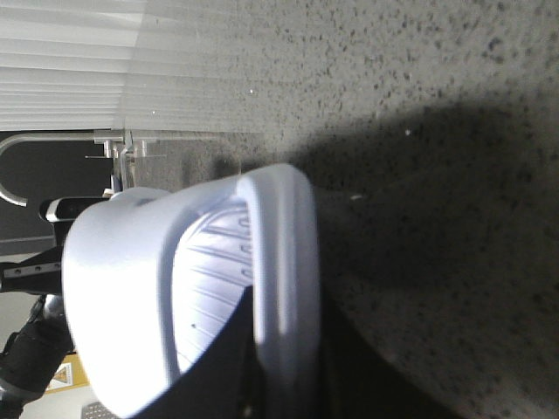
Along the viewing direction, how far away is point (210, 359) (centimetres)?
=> Looks like 7.8 centimetres.
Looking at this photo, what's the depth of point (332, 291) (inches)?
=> It's roughly 7.6 inches from the lens.
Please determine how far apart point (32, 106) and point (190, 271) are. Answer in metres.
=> The distance is about 1.174 metres.
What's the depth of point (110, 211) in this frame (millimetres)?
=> Its depth is about 198 millimetres.
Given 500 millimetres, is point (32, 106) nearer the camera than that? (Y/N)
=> N
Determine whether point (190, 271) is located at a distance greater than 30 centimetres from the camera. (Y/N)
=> N
